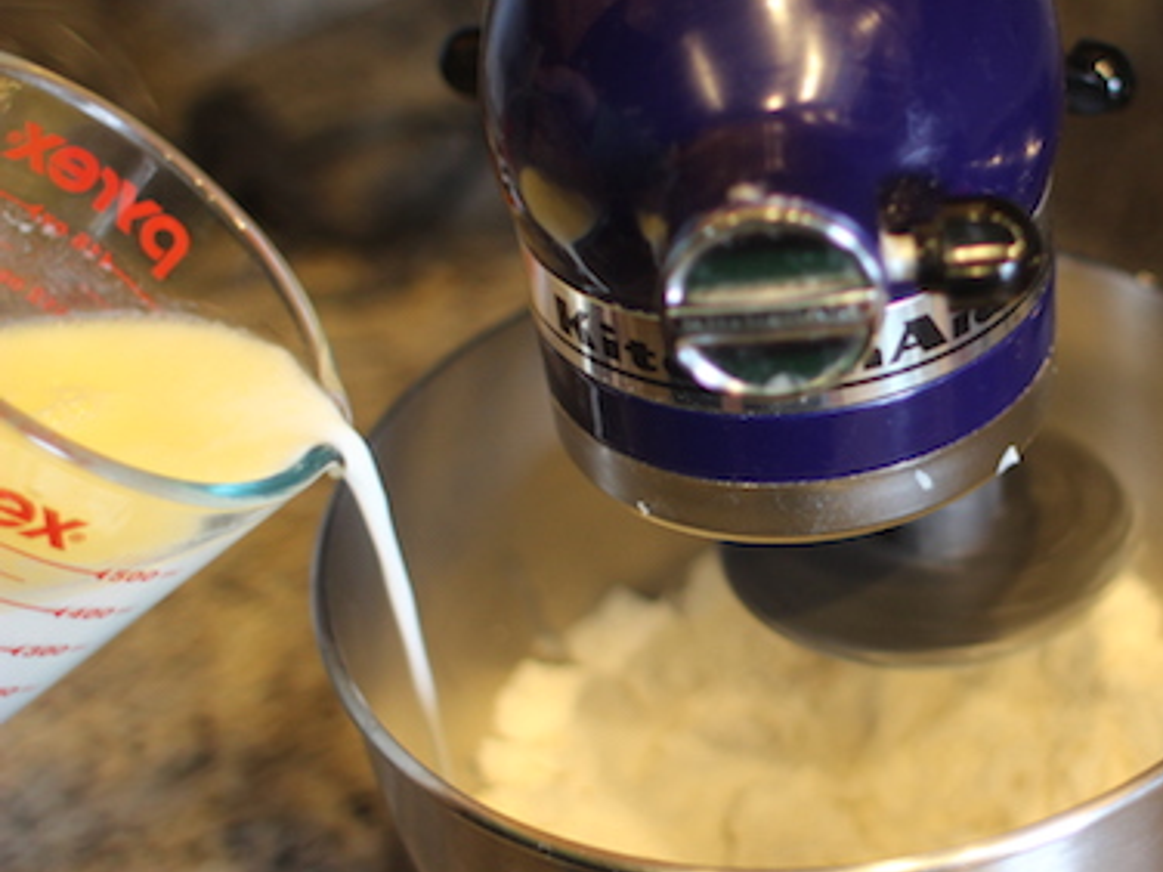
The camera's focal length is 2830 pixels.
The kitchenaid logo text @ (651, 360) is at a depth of five hundred eight millimetres.
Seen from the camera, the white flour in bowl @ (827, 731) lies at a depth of six hundred ninety-seven millimetres.
